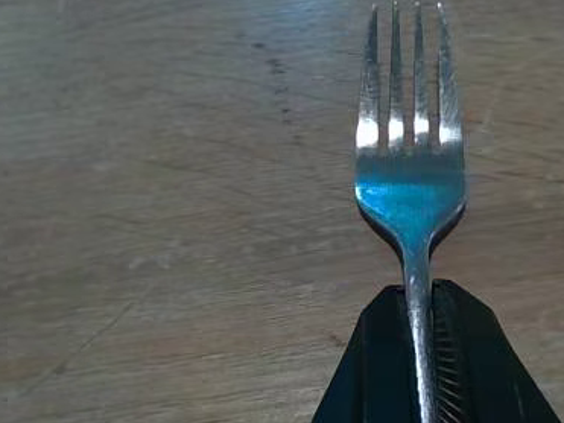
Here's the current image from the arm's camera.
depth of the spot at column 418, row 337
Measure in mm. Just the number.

93

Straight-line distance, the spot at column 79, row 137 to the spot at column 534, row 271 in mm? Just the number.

105

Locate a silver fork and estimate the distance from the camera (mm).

column 409, row 157, 115 mm

